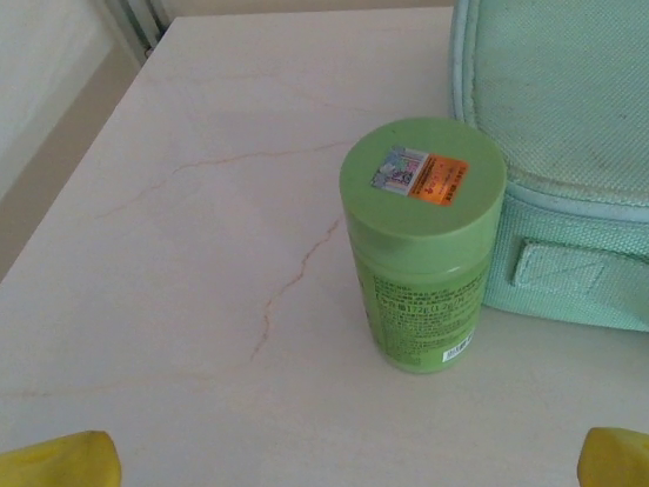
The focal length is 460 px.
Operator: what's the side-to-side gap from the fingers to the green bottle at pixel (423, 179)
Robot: I'd say 23 mm to the right.
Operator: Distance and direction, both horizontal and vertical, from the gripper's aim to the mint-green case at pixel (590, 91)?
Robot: Slide 91 mm to the right and 62 mm up.
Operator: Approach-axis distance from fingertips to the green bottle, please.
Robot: I'd say 67 mm.
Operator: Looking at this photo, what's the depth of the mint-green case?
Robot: 169 mm, roughly.
